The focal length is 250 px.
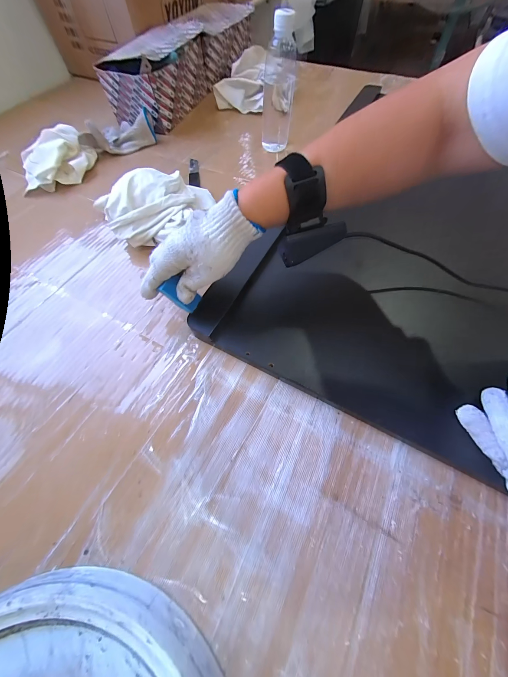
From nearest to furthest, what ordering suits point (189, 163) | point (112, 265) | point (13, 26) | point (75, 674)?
point (75, 674) < point (112, 265) < point (189, 163) < point (13, 26)

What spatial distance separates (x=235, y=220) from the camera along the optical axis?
231 millimetres

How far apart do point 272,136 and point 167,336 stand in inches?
21.17

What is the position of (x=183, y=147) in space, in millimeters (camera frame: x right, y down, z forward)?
(-163, -437, 553)

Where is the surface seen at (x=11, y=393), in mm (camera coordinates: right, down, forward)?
(-297, 66, 303)

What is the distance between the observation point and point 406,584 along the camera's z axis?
0.220m

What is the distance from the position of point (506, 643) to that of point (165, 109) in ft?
3.071

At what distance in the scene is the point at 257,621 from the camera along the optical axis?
0.211 meters

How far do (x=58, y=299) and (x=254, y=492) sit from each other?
0.378 m

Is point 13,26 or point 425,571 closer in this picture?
point 425,571

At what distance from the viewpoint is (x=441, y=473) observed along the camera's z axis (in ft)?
0.840

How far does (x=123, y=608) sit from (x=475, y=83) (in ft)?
1.519

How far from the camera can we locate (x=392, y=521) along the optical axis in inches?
9.40

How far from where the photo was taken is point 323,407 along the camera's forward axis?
286 millimetres

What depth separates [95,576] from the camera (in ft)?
0.705

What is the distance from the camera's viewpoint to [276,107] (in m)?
0.622

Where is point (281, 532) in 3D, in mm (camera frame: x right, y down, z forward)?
(25, 177, 235)

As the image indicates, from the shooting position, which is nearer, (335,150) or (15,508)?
(335,150)

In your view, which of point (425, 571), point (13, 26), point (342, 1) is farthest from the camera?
point (342, 1)

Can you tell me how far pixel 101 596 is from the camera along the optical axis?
197 mm

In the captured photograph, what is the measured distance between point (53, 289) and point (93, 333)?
119mm

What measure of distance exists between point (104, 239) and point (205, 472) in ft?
1.296
